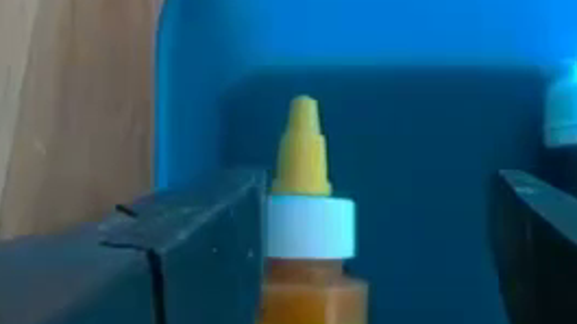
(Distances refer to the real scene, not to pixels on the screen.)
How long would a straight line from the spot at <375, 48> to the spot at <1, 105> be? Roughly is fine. Close to 0.10 meters.
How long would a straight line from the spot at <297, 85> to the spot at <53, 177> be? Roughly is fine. Close to 0.07 meters.
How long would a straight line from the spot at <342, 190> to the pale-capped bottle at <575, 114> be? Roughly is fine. Close to 0.07 meters.
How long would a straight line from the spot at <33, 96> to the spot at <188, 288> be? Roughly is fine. Close to 0.14 meters.
